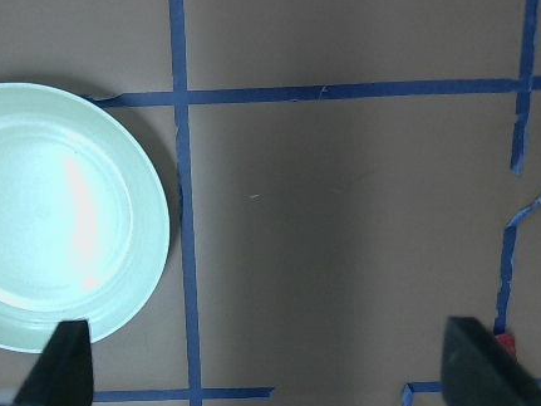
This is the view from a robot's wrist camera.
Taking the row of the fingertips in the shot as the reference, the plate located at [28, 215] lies above it.
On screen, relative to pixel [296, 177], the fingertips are lower.
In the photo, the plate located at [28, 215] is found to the left of the gripper.
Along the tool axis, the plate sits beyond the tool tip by 26 cm.
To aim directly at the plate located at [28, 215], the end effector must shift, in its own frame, down.
